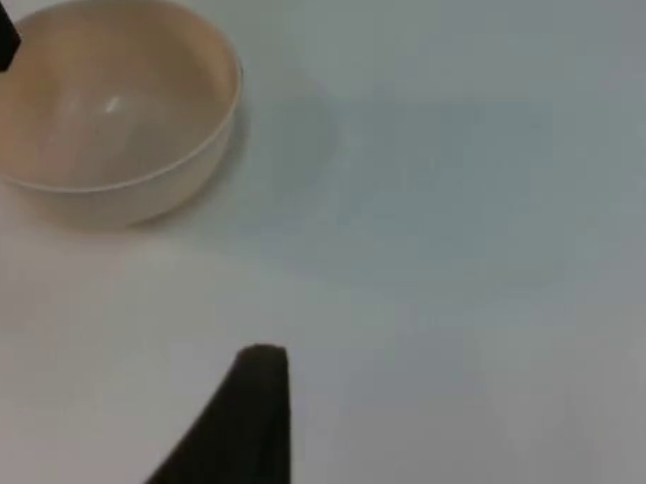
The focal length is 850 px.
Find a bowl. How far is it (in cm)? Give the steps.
Position in the image: (107, 121)
Edge pixels: (17, 26), (205, 184)
Size in pixels = √((205 - 17)² + (184 - 26)²) = 246 px
Real size ≈ 13.9 cm
Depth = focal length · real size / size in pixels = 850 · 13.9 / 246 = 48.0 cm
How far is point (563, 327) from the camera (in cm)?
43.2
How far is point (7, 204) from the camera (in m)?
0.486
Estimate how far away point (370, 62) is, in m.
0.560
